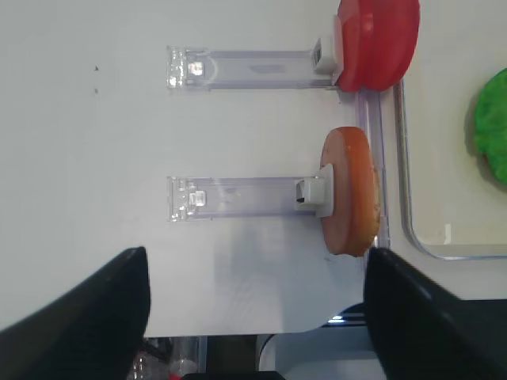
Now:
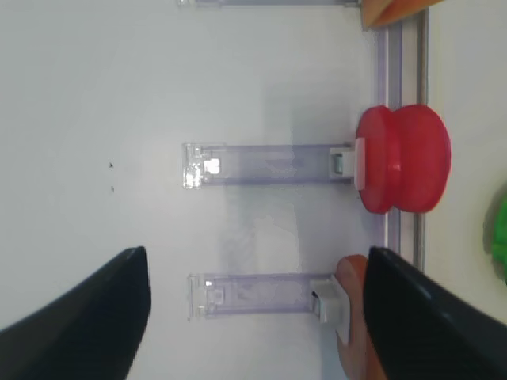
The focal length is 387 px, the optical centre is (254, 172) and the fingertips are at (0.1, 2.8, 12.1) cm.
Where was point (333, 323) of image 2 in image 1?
[317, 204]
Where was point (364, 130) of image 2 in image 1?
[340, 14]
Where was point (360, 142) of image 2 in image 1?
[337, 21]
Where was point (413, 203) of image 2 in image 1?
[387, 67]
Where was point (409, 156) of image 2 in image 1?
[382, 20]
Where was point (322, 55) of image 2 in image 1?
out of view
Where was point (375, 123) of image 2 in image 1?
[349, 2]
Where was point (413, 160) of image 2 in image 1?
[385, 22]
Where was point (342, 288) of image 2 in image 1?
[327, 164]
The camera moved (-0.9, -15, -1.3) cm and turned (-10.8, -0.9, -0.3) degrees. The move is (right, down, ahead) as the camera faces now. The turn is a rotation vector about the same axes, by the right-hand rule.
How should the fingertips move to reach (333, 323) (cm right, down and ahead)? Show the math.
In image 1: (317, 204)
Lens distortion: small
With the camera's turn undone = (317, 204) rotated by (10.8, 0.9, 0.3) degrees = (323, 131)
Disparity in y = 131 − 323 = -192 px
Pixels from centre = 131 − 172 = -41 px
Depth = (focal length × move down − pixels from centre × move ahead) / disparity = (387 × (-15) − (-41) × (-1.3)) / (-192) = (-5805 − 53.3) / (-192) = -5858.3 / (-192) = 30.5 cm
Right of the camera = (x − centre x) × depth / focal length = (333 − 254) × 30.5 / 387 = 6.2 cm
Down from the camera = (y − centre y) × depth / focal length = (323 − 172) × 30.5 / 387 = 11.9 cm
Offset = (right, down, depth) − fingertips = (6.2, 11.9, 30.5) − (0.1, 2.8, 12.1) = (6.1, 9.1, 18.4) cm
Between the fingers? no
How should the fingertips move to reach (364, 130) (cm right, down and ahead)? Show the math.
In image 1: (340, 14)
Lens distortion: small
With the camera's turn undone = (340, 14) rotated by (10.8, 0.9, 0.3) degrees = (357, -80)
Disparity in y = -80 − 130 = -210 px
Pixels from centre = -80 − 172 = -252 px
Depth = (focal length × move down − pixels from centre × move ahead) / disparity = (387 × (-15) − (-252) × (-1.3)) / (-210) = (-5805 − 327.6) / (-210) = -6132.6 / (-210) = 29.2 cm
Right of the camera = (x − centre x) × depth / focal length = (364 − 254) × 29.2 / 387 = 8.3 cm
Down from the camera = (y − centre y) × depth / focal length = (130 − 172) × 29.2 / 387 = -3.2 cm
Offset = (right, down, depth) − fingertips = (8.3, -3.2, 29.2) − (0.1, 2.8, 12.1) = (8.2, -6.0, 17.1) cm
Between the fingers? no
